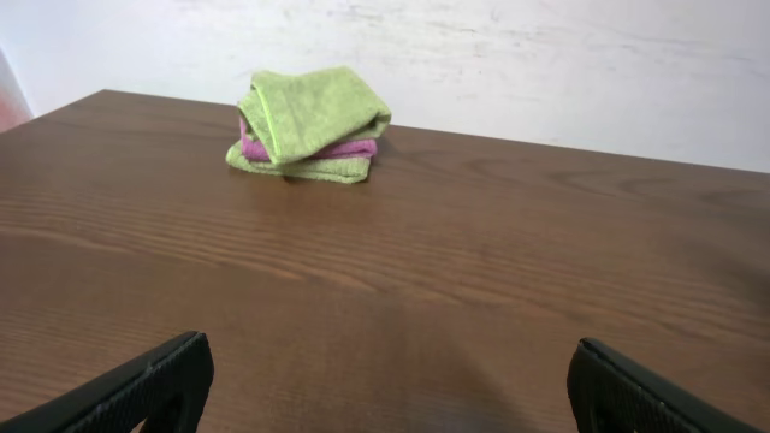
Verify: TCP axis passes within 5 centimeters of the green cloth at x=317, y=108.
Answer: Nope
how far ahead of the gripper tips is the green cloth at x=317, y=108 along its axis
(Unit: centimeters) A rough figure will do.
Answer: 39 centimeters
